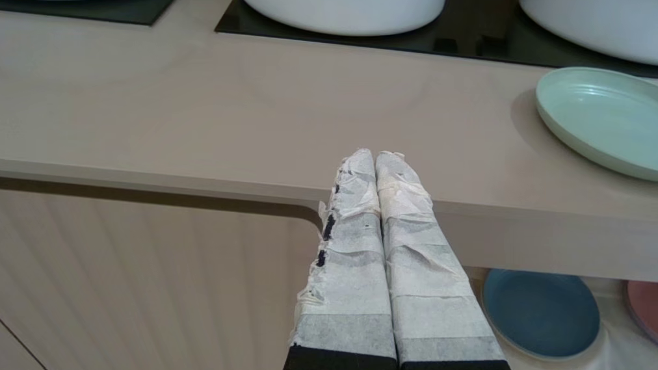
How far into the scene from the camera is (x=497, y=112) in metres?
0.466

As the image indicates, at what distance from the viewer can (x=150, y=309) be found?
486mm

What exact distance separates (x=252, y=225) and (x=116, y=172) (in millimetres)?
121

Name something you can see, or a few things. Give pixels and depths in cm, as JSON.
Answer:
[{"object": "blue plate", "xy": [539, 313], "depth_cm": 71.8}]

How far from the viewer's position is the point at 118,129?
0.395 meters

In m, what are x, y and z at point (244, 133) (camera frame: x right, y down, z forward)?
(-0.080, -0.048, 0.403)

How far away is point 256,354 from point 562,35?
0.614 m

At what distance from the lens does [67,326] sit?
0.524m

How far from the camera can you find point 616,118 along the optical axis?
474 millimetres

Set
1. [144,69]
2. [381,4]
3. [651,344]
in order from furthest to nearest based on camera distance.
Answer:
[651,344], [381,4], [144,69]

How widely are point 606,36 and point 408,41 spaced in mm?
268

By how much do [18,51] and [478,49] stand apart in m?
0.557

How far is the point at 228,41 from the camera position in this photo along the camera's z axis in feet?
1.750

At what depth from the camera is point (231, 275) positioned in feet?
1.421

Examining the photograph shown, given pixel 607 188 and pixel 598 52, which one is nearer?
pixel 607 188

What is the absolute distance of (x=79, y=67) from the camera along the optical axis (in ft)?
1.535

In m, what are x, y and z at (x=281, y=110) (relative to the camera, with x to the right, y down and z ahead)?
(-0.049, -0.075, 0.435)

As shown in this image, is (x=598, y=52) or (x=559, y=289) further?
(x=559, y=289)
